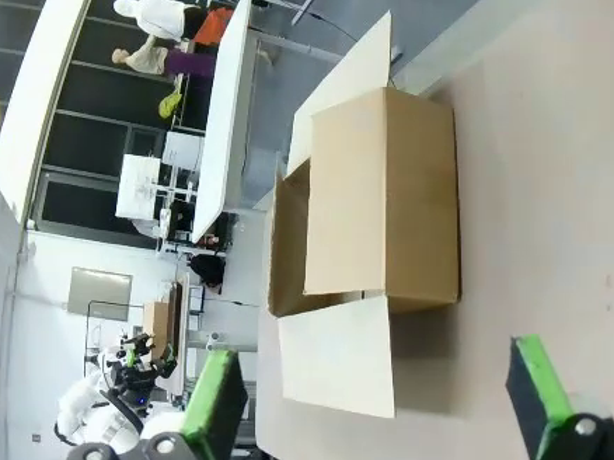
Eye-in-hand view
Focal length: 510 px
please estimate depth for point 103,258
a: 13.19 m
b: 3.30 m
c: 8.32 m
d: 5.24 m
d
From the camera, how far is point 550,251?
a: 0.10 m
b: 0.21 m
c: 0.04 m
d: 0.44 m
d
What's the distance to point 49,354 from the camera position?
a: 4.81 m
b: 2.91 m
a
Work out how far point 104,282 is from the camera's viewpoint.
a: 10.98 m
b: 5.21 m
b
